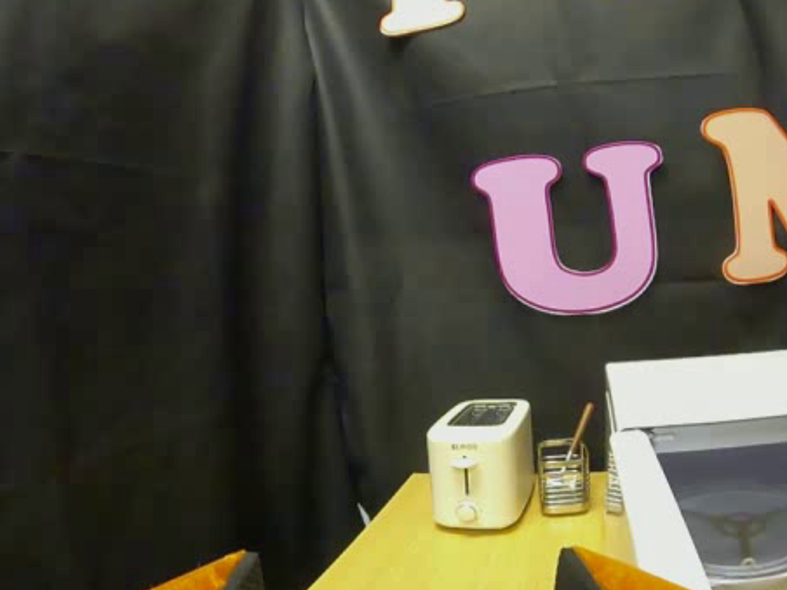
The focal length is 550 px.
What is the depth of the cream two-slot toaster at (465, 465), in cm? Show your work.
Physical span ≈ 13.3 cm
Edges: (429, 468), (531, 460)
Span in the image = √((531 - 429)² + (468 - 460)²) = 102 px
Distance from the camera = focal length × physical span / span in the image = 550 × 13.3 / 102 = 71.7 cm
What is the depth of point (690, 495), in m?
0.578
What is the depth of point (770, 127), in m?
0.699
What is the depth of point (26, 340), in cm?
44.5
